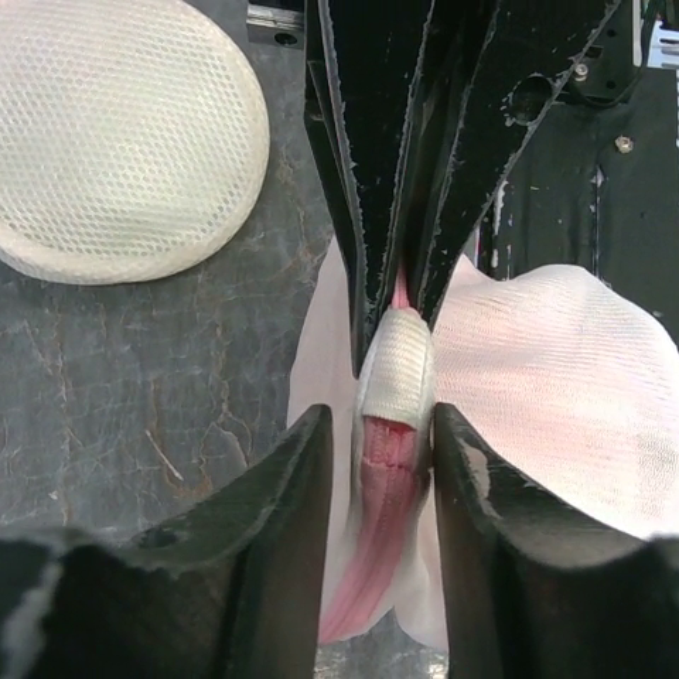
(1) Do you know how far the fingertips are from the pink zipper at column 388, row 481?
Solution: The gap from the gripper tips to the pink zipper at column 388, row 481 is around 0.021 metres.
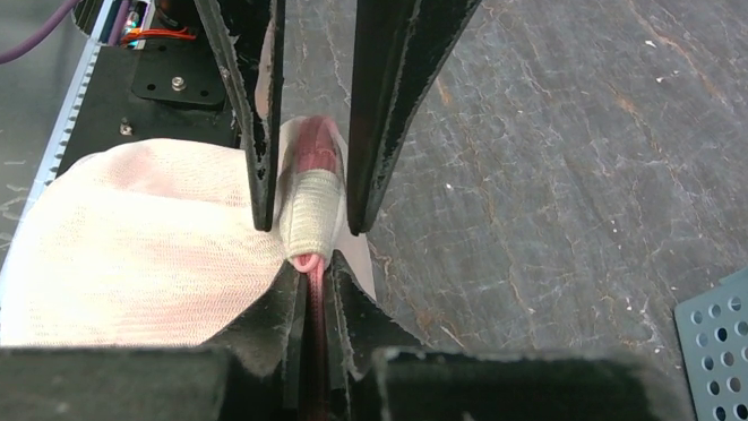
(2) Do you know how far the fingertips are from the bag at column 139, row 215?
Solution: The gap from the gripper tips to the bag at column 139, row 215 is around 0.068 metres.
